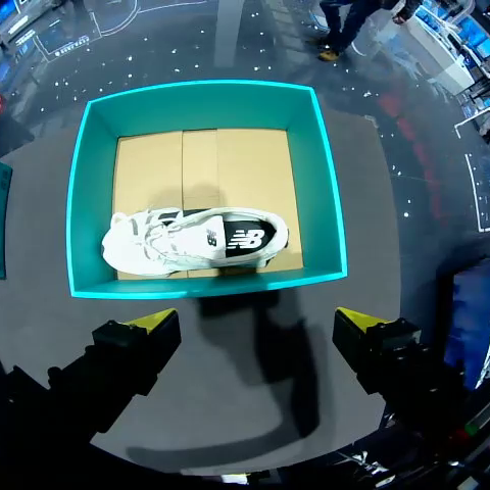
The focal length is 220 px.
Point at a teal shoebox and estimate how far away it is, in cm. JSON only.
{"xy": [209, 104], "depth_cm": 30.8}
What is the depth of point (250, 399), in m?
0.36
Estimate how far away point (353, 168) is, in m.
0.45
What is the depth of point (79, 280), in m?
0.22
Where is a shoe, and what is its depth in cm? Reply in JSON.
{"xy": [160, 242], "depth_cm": 27.1}
